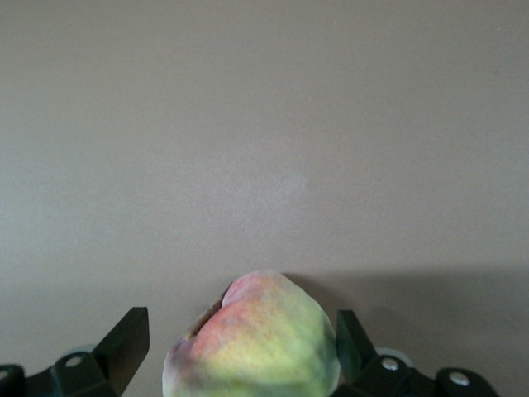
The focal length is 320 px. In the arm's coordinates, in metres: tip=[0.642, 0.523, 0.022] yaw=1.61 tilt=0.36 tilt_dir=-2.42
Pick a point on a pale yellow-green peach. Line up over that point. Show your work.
Pale yellow-green peach: pixel (257, 339)
Spot straight below the gripper: (245, 316)
Offset right in the image ≈ 0.018 m
Offset up in the image ≈ -0.001 m
Image right, in the arm's axes = (cos(yaw), sin(yaw)) = (cos(1.61), sin(1.61)) = (-0.039, 0.999)
Image up, in the arm's axes = (-sin(yaw), cos(yaw)) = (-0.999, -0.039)
Move = offset right × image right + offset up × image up = 0.018 × (-0.039, 0.999) + (-0.001) × (-0.999, -0.039) = (0.000, 0.018) m
New position = tip + move = (0.642, 0.523) + (0.000, 0.018) = (0.642, 0.541) m
Distance to move = √(0.000² + 0.018²) = 0.018 m
Lined up before moving (within 0.02 m)? 0.018 < 0.02, so yes
